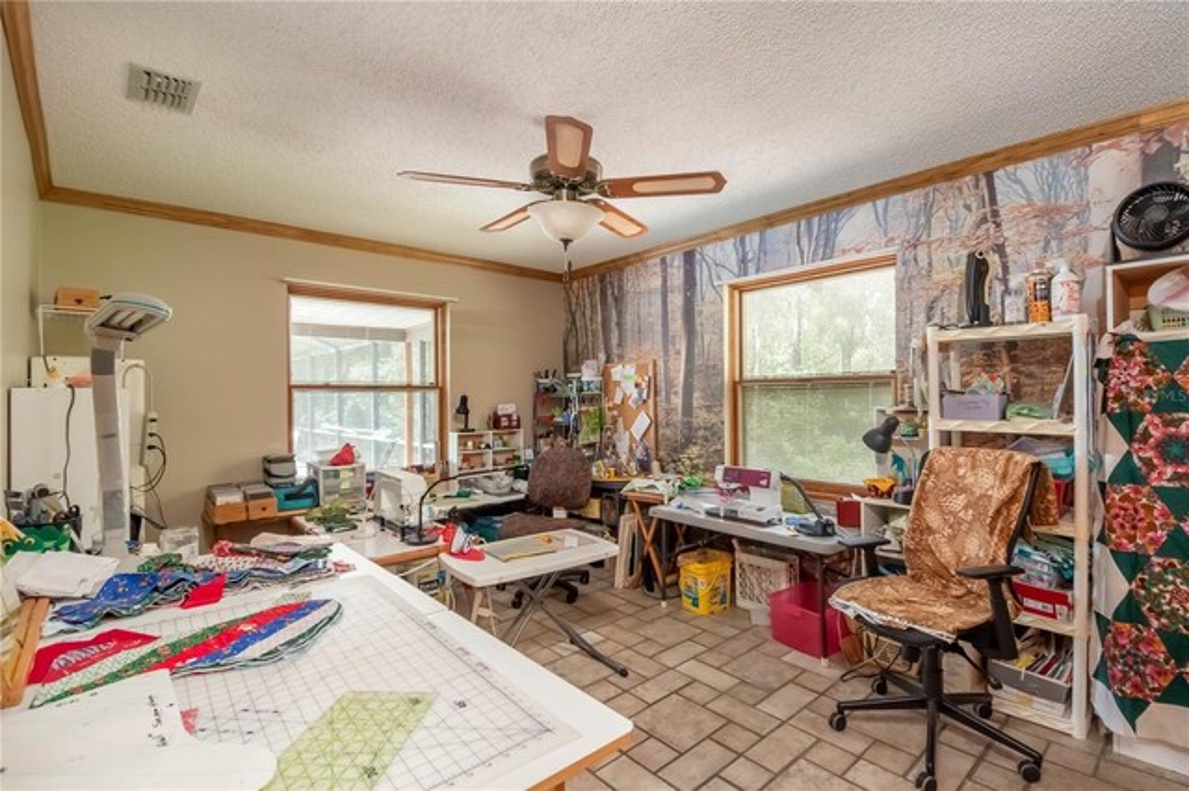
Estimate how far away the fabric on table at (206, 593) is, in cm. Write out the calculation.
Opposite edges: (180, 607), (226, 583)
True size ≈ 14.4 cm
Size in the image = √((226 − 180)² + (607 − 583)²) = 52 px
Focal length ≈ 560 px
Distance = focal length × true size ÷ size in the image = 560 × 14.4 ÷ 52 = 155.1 cm
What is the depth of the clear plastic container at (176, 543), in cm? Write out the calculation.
Opposite edges: (157, 543), (200, 543)
True size ≈ 17.2 cm
Size in the image = 200 − 157 = 43 px
Distance = focal length × true size ÷ size in the image = 560 × 17.2 ÷ 43 = 224.0 cm
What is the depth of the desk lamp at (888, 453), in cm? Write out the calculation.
Opposite edges: (885, 414), (901, 484)
True size ≈ 37.2 cm
Size in the image = √((901 − 885)² + (484 − 414)²) = 72 px
Distance = focal length × true size ÷ size in the image = 560 × 37.2 ÷ 72 = 289.3 cm
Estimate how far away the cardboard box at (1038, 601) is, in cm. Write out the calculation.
Opposite edges: (1014, 593), (1072, 605)
True size ≈ 25.0 cm
Size in the image = √((1072 − 1014)² + (605 − 593)²) = 59 px
Distance = focal length × true size ÷ size in the image = 560 × 25.0 ÷ 59 = 237.3 cm
